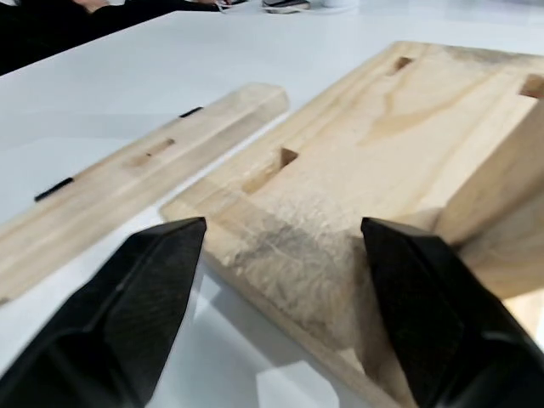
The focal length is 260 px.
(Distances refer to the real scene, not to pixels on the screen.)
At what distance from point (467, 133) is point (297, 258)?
0.116 m

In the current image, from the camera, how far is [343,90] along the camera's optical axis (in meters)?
0.189

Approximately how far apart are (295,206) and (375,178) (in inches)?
1.58

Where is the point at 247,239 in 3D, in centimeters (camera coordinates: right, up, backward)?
(-1.1, -0.9, -10.2)

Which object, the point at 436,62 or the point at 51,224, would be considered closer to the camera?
the point at 51,224

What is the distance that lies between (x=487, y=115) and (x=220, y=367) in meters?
0.182

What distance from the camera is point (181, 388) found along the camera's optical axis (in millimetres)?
80

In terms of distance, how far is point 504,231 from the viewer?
62 mm

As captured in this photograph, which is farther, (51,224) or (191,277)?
(51,224)

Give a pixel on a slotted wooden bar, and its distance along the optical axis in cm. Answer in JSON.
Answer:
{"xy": [144, 161], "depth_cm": 15.0}

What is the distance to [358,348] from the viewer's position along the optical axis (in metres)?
0.075

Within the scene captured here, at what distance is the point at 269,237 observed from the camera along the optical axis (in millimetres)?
101

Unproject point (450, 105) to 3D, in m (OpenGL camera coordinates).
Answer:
(0.105, 0.067, -0.154)

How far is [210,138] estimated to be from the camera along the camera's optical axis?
16.4cm

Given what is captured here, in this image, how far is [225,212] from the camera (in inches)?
4.53

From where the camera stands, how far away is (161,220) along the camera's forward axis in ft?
0.427

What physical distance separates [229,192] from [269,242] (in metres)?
0.039

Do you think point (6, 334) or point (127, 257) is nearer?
point (127, 257)
